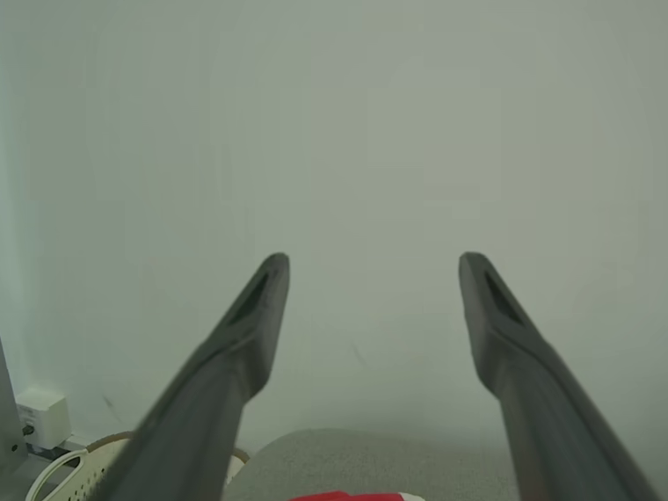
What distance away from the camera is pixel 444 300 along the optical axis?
51.1 centimetres

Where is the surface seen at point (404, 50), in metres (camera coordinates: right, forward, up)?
(0.077, 0.460, 0.222)

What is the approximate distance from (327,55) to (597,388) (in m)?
0.49

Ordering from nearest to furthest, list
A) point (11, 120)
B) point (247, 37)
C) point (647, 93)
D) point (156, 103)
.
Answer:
point (647, 93) → point (247, 37) → point (156, 103) → point (11, 120)

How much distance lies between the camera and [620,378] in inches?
18.53

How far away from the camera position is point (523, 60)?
42.8 centimetres

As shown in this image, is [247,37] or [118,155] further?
[118,155]

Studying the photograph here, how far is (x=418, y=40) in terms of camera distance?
1.487 ft

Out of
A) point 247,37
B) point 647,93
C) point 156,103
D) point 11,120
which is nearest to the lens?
point 647,93

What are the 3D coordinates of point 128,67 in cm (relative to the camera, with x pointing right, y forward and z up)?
(-26.7, 55.8, 23.8)

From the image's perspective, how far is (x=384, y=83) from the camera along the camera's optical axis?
0.48m

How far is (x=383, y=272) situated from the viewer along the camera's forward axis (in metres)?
0.53

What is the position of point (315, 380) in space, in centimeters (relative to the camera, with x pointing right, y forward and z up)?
(-2.4, 58.6, -17.2)

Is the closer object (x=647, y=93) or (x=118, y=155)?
(x=647, y=93)

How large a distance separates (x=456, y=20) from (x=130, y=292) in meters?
0.56

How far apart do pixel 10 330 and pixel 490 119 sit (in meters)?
0.78

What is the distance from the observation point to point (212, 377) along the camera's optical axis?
76 millimetres

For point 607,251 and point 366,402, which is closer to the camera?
point 607,251

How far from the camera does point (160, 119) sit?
0.56m

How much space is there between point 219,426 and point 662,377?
556 mm

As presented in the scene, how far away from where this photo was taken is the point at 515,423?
0.07 metres

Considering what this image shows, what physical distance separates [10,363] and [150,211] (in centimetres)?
39.4

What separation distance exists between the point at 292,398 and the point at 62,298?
382 mm
